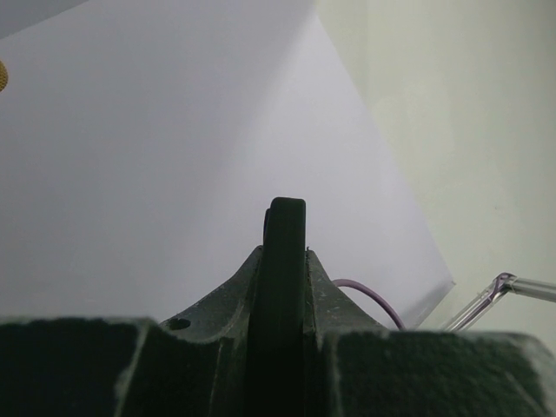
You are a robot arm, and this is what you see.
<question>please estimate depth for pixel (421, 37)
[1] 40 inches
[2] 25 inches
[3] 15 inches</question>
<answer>[1] 40 inches</answer>
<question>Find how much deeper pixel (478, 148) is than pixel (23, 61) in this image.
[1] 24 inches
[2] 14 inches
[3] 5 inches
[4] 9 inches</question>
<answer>[2] 14 inches</answer>
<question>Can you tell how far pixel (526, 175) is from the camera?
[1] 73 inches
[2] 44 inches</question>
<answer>[2] 44 inches</answer>
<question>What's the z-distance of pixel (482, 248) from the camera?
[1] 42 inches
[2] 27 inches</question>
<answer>[1] 42 inches</answer>
